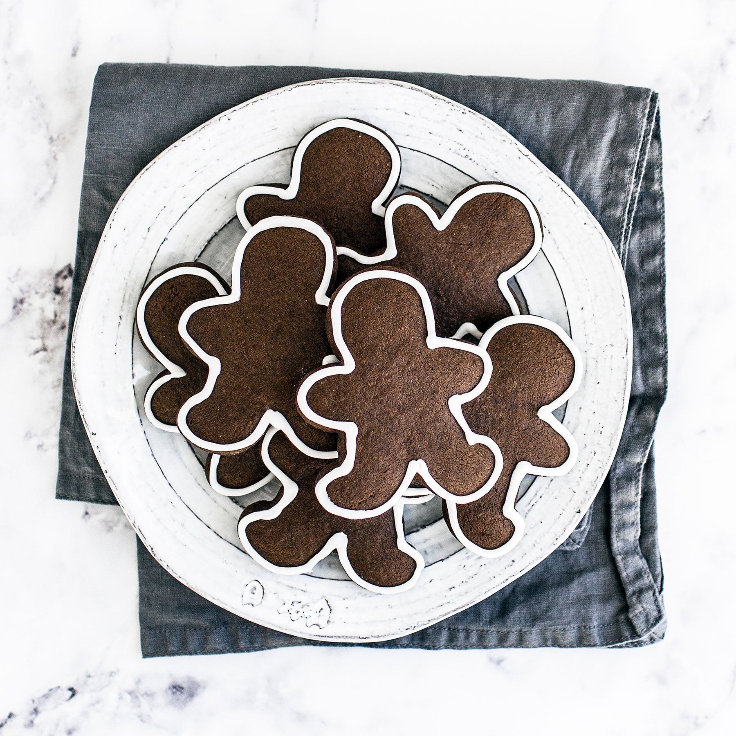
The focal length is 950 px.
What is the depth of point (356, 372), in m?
0.347
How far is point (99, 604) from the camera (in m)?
0.425
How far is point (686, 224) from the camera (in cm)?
41.8
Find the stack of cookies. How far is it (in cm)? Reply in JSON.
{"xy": [365, 362], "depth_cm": 34.7}
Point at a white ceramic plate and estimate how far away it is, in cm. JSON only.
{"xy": [213, 233], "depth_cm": 38.7}
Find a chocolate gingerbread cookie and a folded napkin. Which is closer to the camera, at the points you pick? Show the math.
Chocolate gingerbread cookie: at (397, 399), depth ≈ 34.9 cm
Folded napkin: at (608, 187), depth ≈ 39.3 cm
Depths: 34.9 < 39.3
Closer: chocolate gingerbread cookie
